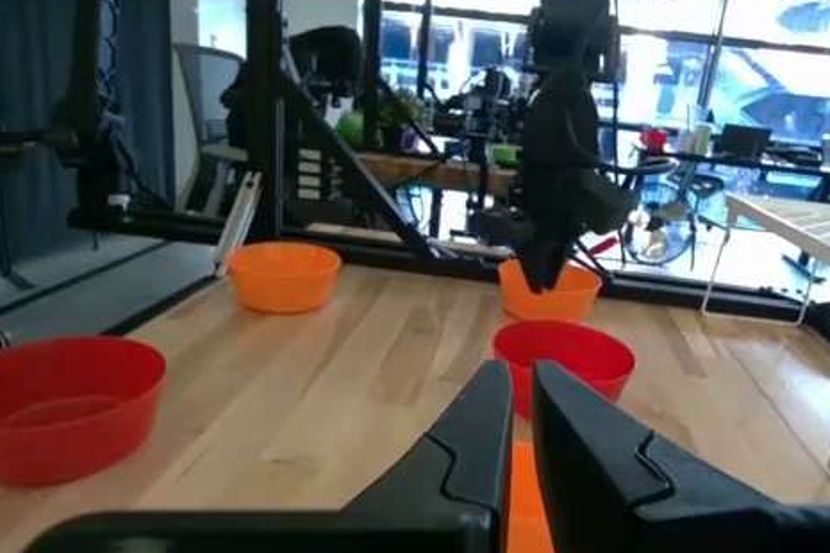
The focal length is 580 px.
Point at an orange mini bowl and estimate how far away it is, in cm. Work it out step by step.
Pixel: (564, 304)
Edges: (502, 287), (596, 298)
Size in the image = sqrt((596 - 502)**2 + (298 - 287)**2) = 95 px
True size ~ 10.7 cm
Distance from the camera = focal length * true size / size in the image = 580 * 10.7 / 95 = 65.3 cm
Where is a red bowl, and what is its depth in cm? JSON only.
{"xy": [45, 409], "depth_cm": 39.1}
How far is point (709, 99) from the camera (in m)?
3.671
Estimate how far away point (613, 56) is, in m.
0.496
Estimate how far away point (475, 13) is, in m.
3.362
